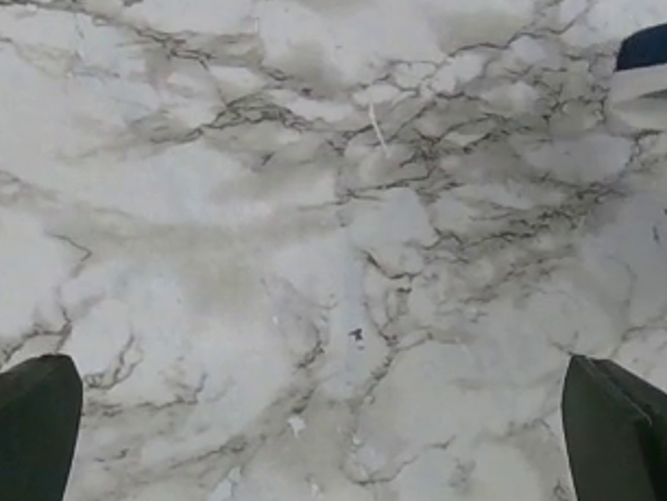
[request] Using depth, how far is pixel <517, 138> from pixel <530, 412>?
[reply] about 0.135m
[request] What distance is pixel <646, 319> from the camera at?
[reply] about 0.451m
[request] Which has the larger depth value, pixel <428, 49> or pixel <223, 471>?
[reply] pixel <428, 49>
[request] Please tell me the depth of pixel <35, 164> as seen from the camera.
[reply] about 0.316m
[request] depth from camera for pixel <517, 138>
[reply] about 0.423m
